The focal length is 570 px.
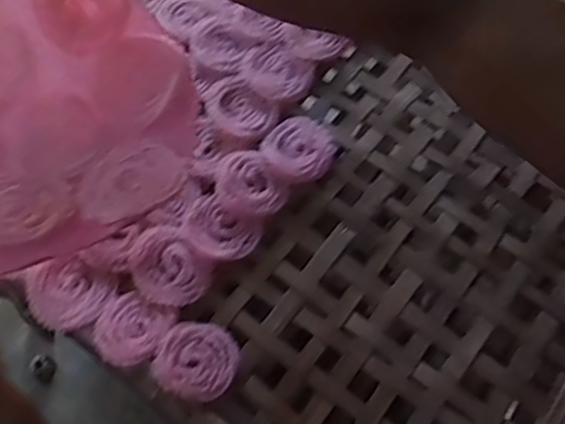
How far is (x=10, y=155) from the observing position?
43.3 cm

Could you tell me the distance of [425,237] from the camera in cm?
57.0

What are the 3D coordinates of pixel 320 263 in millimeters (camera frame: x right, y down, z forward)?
(37, 51, 564)

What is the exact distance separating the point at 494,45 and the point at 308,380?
13.19 inches

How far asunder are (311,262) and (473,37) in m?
0.296

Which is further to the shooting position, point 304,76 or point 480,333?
point 304,76

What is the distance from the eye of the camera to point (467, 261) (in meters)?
0.558

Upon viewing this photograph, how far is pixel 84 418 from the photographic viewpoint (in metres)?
1.367

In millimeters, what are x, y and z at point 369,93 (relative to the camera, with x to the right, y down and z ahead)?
(97, -132, 638)

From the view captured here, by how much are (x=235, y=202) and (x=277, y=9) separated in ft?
0.739

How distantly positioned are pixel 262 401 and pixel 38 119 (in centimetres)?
30.3

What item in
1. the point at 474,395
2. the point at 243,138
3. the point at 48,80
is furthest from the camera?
the point at 243,138

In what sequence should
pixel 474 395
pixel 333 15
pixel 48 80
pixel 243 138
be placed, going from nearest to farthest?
1. pixel 333 15
2. pixel 48 80
3. pixel 474 395
4. pixel 243 138

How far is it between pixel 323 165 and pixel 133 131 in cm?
21.9

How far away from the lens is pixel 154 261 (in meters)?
0.551

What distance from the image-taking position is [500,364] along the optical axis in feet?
1.705

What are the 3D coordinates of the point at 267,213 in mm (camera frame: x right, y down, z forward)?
(-16, 2, 579)

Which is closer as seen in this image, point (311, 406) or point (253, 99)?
point (311, 406)

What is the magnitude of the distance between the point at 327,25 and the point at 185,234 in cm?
26.1

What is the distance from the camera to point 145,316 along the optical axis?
53.3 centimetres

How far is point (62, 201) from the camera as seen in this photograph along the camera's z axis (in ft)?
1.334

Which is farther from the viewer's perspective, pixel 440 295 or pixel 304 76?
pixel 304 76

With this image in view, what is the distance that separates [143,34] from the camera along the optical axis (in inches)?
17.87
